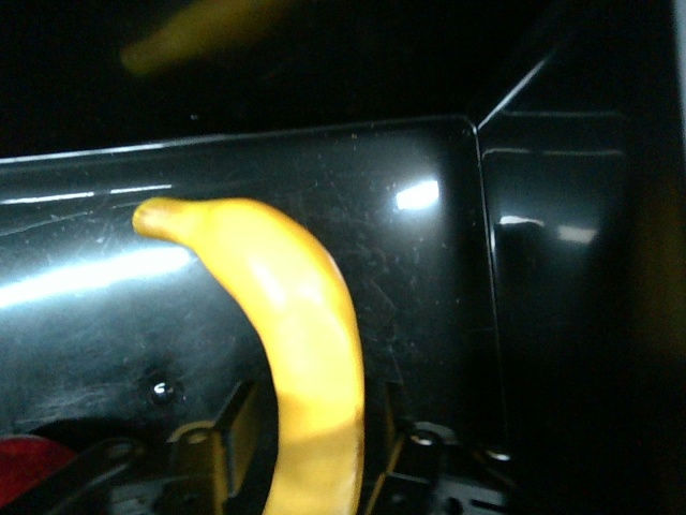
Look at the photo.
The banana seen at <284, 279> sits 0.064 meters from the gripper's fingertips.
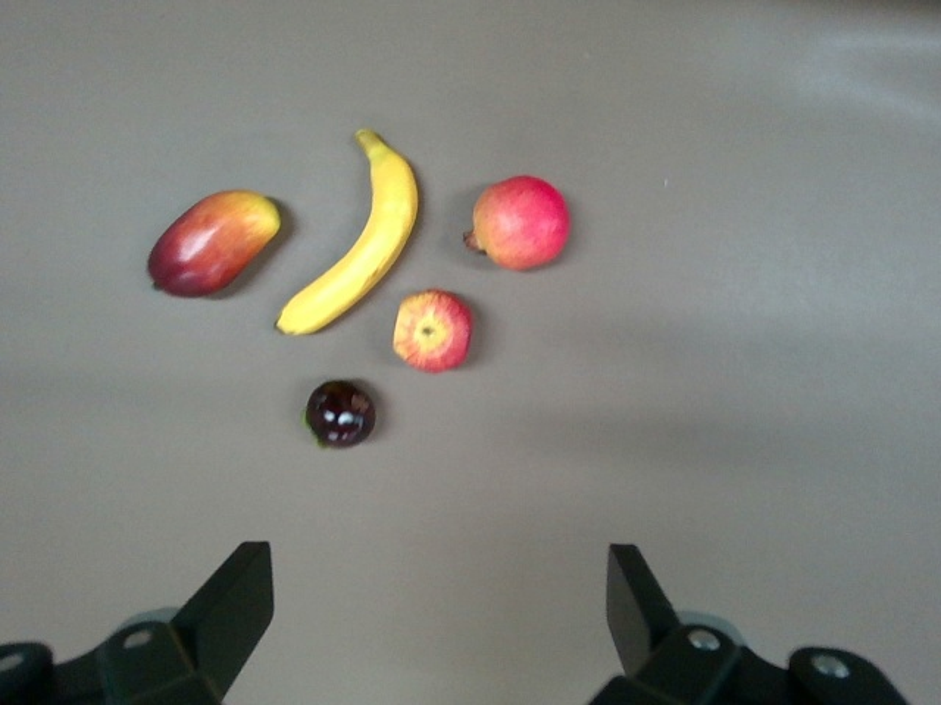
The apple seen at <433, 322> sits 0.308 meters from the gripper's fingertips.
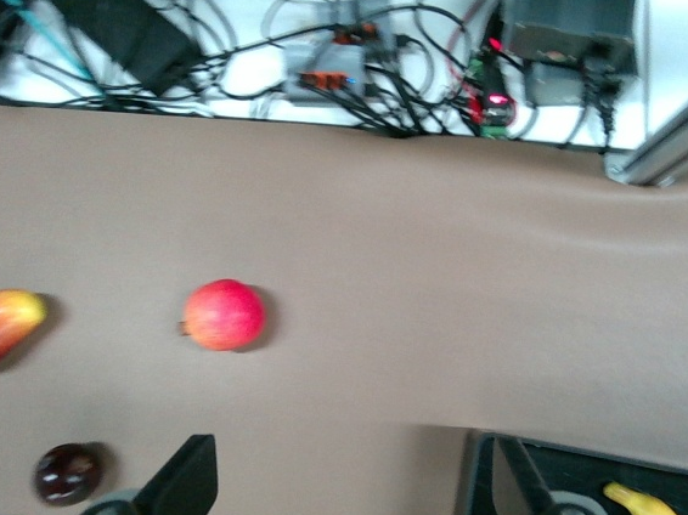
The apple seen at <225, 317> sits 0.337 meters from the gripper's fingertips.
